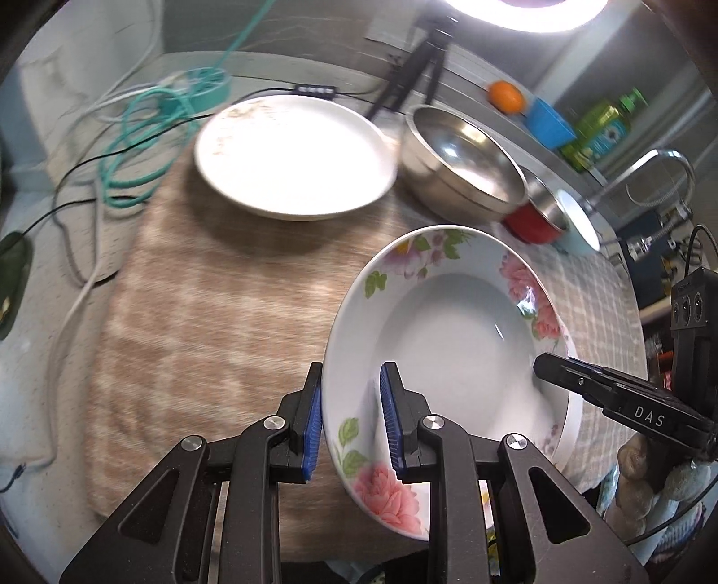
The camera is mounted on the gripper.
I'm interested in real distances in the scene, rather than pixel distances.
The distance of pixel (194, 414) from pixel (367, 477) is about five inches.
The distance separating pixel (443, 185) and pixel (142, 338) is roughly ten inches.
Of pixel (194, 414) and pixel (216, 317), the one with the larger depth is pixel (216, 317).
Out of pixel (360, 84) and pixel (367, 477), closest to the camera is pixel (367, 477).
